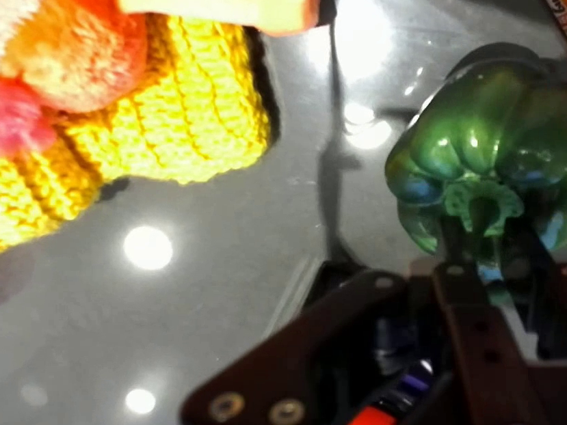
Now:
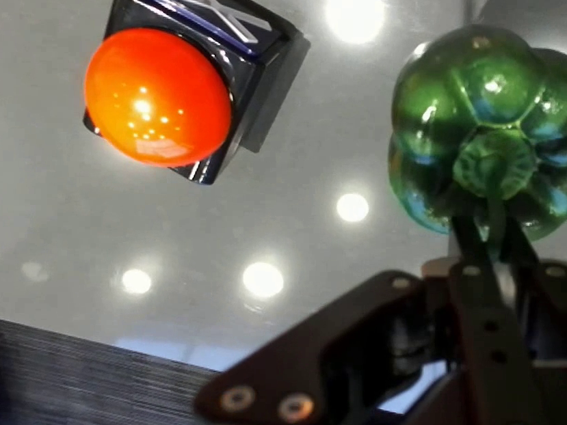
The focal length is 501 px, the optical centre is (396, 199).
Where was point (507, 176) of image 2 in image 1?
moved
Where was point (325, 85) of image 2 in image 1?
hidden
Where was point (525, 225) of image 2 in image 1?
moved
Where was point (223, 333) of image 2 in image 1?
out of view
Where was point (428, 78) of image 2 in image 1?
moved
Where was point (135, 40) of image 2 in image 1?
hidden
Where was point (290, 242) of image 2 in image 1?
out of view
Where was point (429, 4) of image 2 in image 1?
out of view
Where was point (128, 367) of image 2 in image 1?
out of view
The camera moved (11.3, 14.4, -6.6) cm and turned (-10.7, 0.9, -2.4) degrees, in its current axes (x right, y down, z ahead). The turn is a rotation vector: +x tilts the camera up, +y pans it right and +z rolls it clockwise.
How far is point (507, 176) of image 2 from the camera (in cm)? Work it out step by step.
Same point in image 1: it moved, so can't triangulate
Depth ≈ 18.6 cm
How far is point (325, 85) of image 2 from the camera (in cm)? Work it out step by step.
Same point in image 1: hidden, so can't triangulate
Depth ≈ 39.7 cm
